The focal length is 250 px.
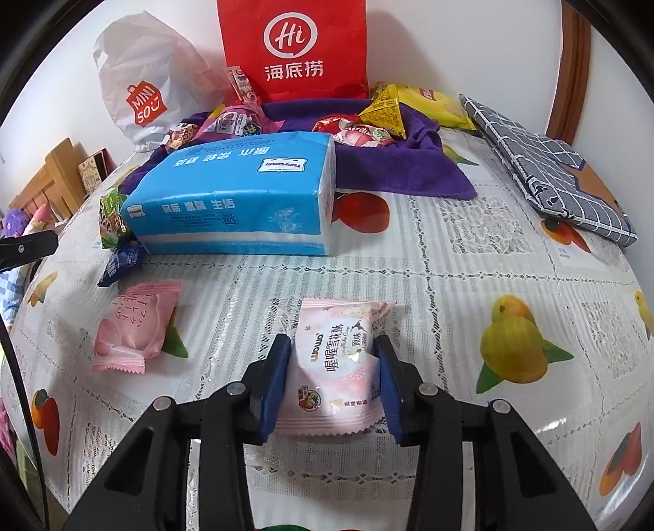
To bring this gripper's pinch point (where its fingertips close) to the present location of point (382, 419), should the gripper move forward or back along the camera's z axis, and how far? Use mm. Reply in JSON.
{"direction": "back", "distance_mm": 30}

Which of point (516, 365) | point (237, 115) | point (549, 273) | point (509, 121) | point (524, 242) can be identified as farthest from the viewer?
point (509, 121)

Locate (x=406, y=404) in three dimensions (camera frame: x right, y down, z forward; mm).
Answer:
(23, 39, 68)

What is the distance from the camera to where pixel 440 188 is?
7.95 inches

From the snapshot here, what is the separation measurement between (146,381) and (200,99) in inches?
17.16

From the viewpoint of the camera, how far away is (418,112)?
0.957 ft

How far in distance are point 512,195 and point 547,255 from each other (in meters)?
0.086

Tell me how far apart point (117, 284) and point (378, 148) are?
0.823ft

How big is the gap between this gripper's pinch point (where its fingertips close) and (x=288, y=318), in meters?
0.031

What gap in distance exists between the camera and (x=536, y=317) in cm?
12.7

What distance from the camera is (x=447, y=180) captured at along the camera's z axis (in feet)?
0.657

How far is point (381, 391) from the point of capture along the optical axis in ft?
0.298

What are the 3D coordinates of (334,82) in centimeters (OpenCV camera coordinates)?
(0.2, -29.4, 29.4)

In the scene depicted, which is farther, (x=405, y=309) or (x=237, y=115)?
(x=237, y=115)

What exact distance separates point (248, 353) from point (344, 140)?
23.4cm

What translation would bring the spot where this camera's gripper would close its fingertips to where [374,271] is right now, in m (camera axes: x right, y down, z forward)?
(0.025, -0.041, 0.028)

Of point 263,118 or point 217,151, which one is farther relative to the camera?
point 263,118

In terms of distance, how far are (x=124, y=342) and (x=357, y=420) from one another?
13.0cm

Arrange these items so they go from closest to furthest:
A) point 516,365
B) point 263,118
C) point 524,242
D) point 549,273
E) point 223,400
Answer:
point 223,400 → point 516,365 → point 549,273 → point 524,242 → point 263,118

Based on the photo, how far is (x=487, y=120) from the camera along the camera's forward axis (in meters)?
0.253

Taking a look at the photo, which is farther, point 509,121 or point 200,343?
point 509,121

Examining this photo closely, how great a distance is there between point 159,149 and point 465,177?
36.7 cm

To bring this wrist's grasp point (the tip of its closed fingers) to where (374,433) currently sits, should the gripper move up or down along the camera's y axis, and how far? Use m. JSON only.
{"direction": "down", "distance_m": 0.033}

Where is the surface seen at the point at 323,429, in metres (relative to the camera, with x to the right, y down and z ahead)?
(-0.004, 0.064, 0.092)

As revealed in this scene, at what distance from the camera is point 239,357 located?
12.2 centimetres

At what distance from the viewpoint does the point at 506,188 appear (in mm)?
216

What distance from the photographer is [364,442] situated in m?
0.093
